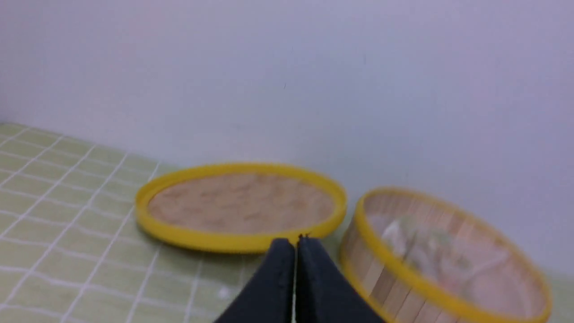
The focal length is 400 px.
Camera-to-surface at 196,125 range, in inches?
24 inches

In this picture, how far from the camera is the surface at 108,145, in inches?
25 inches

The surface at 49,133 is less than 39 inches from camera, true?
Yep

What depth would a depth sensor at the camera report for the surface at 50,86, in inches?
23 inches

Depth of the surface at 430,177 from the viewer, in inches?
26 inches

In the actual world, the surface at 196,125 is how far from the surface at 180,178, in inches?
3 inches

